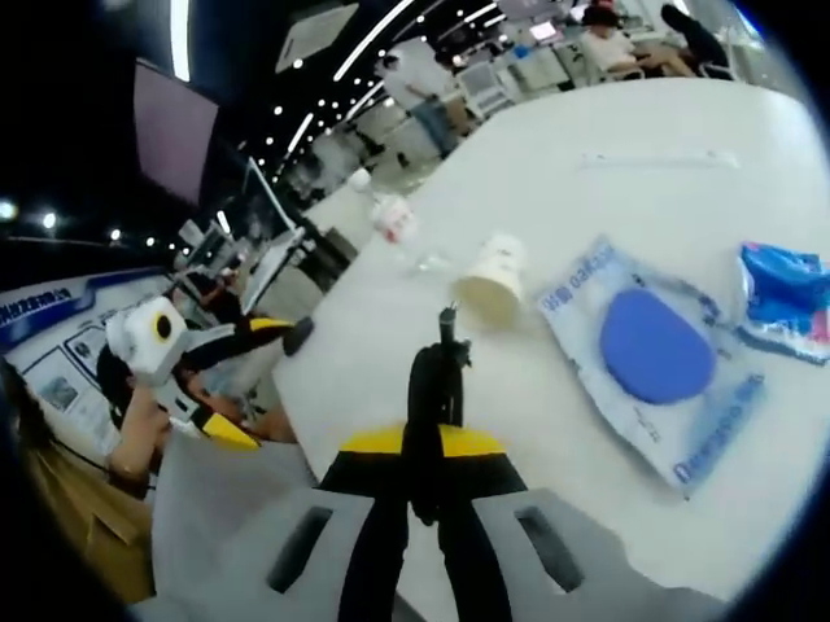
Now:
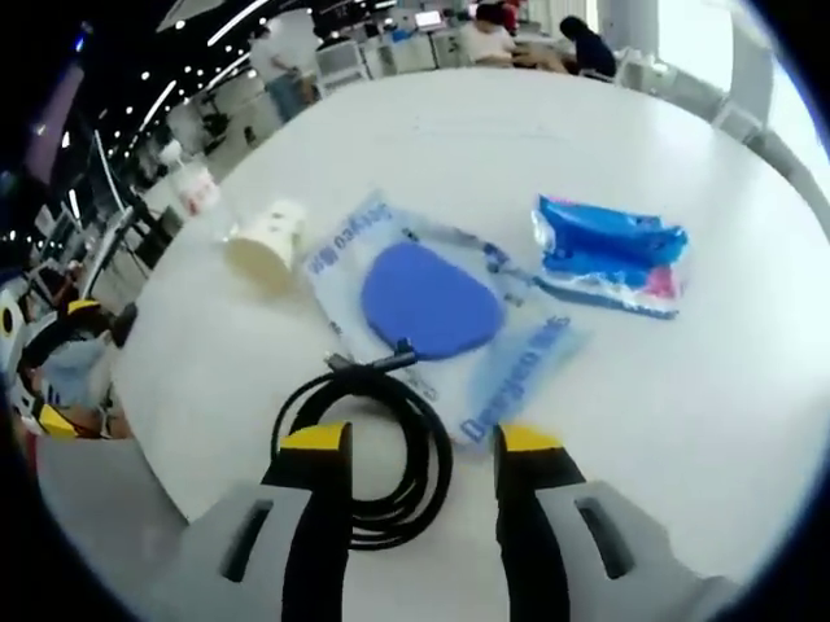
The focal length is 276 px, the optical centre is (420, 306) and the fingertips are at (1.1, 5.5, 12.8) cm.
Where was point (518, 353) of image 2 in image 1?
[727, 404]
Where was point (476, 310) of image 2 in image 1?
[695, 361]
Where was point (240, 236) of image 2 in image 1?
[470, 273]
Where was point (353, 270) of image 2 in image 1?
[587, 310]
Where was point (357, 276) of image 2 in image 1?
[591, 316]
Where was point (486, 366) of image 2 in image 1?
[701, 414]
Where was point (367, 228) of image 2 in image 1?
[599, 270]
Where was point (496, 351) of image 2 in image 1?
[708, 401]
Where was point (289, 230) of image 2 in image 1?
[517, 267]
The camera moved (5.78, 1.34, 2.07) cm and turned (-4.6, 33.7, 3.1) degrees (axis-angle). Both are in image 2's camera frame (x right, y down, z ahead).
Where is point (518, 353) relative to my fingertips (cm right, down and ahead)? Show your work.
In image 1: (727, 404)
Lens distortion: too large to triangulate
Depth ≈ 14.8 cm
Right of the camera ≈ 5.5 cm
Down from the camera ≈ 2.7 cm
From the fingertips = (right, down, depth) − fingertips = (5.5, 2.7, 14.8) − (1.1, 5.5, 12.8) = (4.4, -2.8, 2.0) cm
Between the fingers? no
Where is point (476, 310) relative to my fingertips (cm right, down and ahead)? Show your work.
In image 1: (695, 361)
Lens distortion: too large to triangulate
Depth ≈ 17.4 cm
Right of the camera = (x − centre x) × depth / focal length = (476 − 420) × 17.4 / 276 = 3.5 cm
Down from the camera = (y − centre y) × depth / focal length = (310 − 306) × 17.4 / 276 = 0.3 cm
From the fingertips = (right, down, depth) − fingertips = (3.5, 0.3, 17.4) − (1.1, 5.5, 12.8) = (2.4, -5.2, 4.6) cm
Between the fingers? no
